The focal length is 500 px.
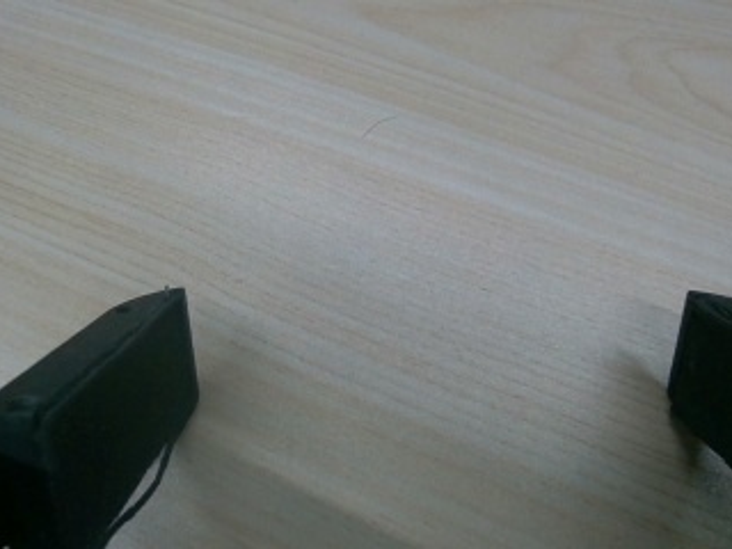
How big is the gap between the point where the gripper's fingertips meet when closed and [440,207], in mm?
23

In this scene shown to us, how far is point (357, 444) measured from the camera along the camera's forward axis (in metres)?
0.093

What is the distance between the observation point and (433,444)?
9.3cm

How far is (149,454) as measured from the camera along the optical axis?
0.239ft

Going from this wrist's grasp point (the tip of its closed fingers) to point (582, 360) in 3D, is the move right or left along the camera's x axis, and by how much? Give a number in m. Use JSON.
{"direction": "right", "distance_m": 0.030}

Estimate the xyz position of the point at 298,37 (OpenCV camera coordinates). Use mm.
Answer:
(-19, -69, 145)

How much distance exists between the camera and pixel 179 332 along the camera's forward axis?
0.258 ft

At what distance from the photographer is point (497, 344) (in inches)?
3.99

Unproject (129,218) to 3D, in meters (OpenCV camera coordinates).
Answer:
(-0.055, -0.013, 0.118)

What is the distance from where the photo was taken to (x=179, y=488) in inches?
3.59

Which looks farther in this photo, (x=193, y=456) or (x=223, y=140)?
(x=223, y=140)

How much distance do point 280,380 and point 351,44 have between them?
0.098 metres

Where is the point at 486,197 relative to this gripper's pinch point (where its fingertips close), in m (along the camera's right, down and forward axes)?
(0.015, -0.025, 0.006)

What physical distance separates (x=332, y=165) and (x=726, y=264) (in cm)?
9.4

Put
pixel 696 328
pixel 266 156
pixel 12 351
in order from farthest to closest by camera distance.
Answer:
pixel 266 156 → pixel 12 351 → pixel 696 328

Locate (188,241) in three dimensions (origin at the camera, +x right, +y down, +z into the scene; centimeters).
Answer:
(-4.0, -0.8, 11.5)

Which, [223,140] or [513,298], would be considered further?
[223,140]

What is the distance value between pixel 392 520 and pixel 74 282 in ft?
0.274

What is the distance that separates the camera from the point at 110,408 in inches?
2.52

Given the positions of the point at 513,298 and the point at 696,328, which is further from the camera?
the point at 513,298

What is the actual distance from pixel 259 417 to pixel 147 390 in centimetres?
2.9

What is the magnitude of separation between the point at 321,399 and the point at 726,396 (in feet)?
0.223

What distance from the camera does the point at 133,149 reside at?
12.7 cm

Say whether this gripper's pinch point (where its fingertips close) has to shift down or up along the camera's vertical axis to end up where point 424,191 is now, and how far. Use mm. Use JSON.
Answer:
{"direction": "up", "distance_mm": 26}

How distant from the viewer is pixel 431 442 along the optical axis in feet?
0.305

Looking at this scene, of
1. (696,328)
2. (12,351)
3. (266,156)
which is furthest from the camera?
(266,156)

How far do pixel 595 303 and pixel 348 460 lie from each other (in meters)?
0.061
